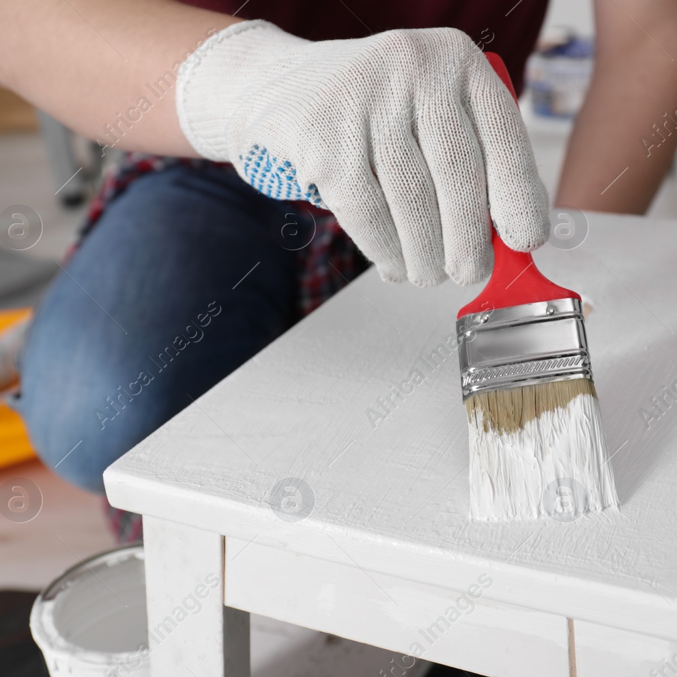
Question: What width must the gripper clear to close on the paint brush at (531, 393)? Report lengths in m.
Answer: approximately 0.049 metres

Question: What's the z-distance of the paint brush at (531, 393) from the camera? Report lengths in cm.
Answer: approximately 51.4 centimetres

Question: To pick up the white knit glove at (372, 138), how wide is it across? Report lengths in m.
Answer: approximately 0.083 metres

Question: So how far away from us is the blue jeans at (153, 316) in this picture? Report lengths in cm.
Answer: approximately 77.7 centimetres

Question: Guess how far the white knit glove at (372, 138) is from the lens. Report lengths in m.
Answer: approximately 0.536 metres

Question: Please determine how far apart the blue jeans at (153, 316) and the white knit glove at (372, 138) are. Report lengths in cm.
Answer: approximately 28.4 centimetres

